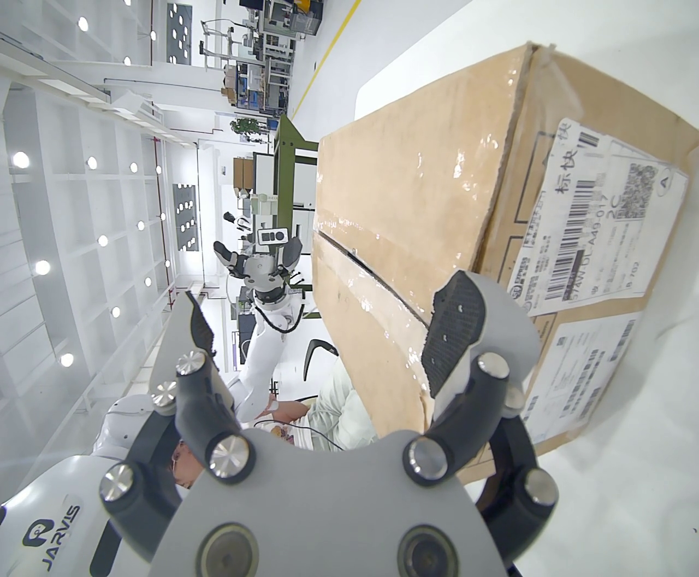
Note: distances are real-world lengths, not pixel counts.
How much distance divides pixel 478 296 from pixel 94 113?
23.498ft

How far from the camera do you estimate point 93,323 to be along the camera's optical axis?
4.54m

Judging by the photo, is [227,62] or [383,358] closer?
[383,358]

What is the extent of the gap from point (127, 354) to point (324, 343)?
6.07 m

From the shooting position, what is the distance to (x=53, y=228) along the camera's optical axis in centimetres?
378.1

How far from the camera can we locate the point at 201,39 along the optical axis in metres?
5.02

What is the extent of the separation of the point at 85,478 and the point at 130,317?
6648 millimetres

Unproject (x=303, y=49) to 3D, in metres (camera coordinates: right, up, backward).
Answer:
(-0.578, 3.799, -4.156)

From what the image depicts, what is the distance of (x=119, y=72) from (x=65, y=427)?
6.34 metres

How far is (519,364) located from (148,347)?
295.06 inches

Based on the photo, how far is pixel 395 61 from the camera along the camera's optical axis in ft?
1.47

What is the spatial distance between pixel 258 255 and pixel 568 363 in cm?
45.4

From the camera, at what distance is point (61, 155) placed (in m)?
3.95

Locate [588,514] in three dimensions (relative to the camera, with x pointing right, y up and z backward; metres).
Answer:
(0.210, -0.198, -0.186)

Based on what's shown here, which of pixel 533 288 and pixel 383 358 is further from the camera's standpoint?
pixel 383 358

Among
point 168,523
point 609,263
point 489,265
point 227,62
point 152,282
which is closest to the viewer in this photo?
point 168,523

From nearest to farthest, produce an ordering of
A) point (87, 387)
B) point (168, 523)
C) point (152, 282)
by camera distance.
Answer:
point (168, 523) < point (87, 387) < point (152, 282)

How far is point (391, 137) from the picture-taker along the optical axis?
0.507 ft

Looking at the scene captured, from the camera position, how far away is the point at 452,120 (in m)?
0.11

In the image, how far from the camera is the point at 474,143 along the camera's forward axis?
98 millimetres

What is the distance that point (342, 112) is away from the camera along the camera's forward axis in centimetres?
255.6

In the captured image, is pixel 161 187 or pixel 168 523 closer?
pixel 168 523

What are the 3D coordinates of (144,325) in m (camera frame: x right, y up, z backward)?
(-4.396, -1.090, -5.828)
